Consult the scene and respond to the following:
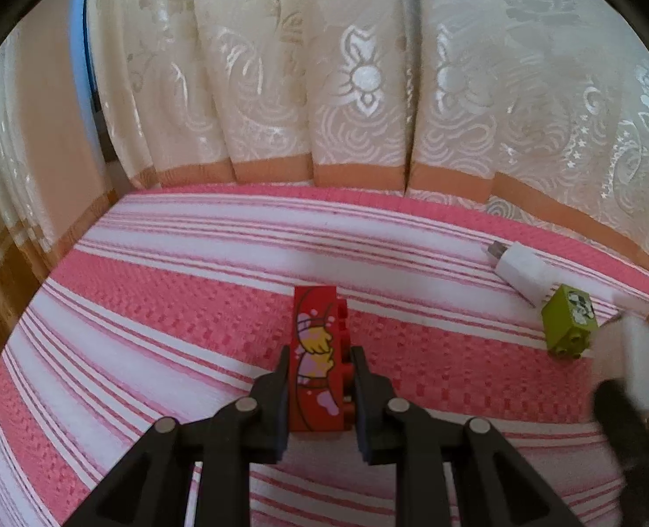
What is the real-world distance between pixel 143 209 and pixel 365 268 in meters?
0.280

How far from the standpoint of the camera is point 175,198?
0.932 feet

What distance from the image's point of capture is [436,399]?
0.382ft

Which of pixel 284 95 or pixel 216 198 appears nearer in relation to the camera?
pixel 284 95

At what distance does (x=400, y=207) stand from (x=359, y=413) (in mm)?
206

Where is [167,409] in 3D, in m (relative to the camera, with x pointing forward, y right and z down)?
(0.112, -0.086, 0.077)

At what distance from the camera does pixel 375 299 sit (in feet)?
0.549

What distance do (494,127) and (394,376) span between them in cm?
22.0

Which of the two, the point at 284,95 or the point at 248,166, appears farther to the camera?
the point at 248,166

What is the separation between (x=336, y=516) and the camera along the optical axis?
7.6 cm

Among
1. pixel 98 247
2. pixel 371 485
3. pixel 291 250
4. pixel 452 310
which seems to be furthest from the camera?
pixel 98 247

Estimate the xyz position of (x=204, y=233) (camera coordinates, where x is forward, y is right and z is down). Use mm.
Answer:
(226, -108, -28)

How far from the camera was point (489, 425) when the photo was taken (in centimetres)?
6.0

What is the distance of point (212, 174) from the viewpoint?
291mm

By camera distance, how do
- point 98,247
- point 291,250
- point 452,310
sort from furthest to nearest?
point 98,247
point 291,250
point 452,310

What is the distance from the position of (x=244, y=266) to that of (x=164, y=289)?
6.6 centimetres

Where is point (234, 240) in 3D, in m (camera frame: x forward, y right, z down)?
(0.215, -0.074, -0.020)

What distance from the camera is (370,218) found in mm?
234

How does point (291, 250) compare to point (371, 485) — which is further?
point (291, 250)

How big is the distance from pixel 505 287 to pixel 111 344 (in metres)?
0.295

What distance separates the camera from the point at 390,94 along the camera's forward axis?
192 mm

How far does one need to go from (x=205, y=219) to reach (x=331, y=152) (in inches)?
5.48

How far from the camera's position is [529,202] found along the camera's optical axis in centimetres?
23.4
